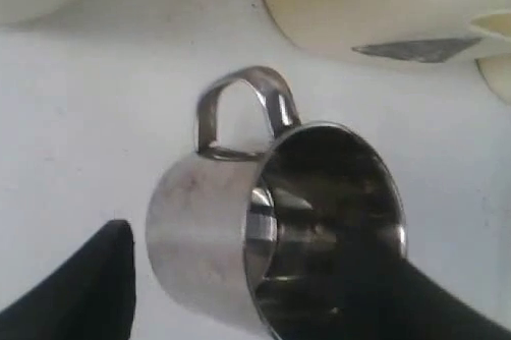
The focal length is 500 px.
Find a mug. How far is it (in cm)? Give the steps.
Position in the image: (237, 238)
Endpoints: (229, 324), (327, 123)
Apparent span = sqrt((327 - 229)^2 + (324 - 123)^2) = 224 px
Real span: about 8.4 cm
Depth = focal length * real span / apparent span = 500 * 8.4 / 224 = 18.8 cm
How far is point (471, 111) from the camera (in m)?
0.41
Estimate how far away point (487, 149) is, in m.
0.41
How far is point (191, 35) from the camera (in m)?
0.27
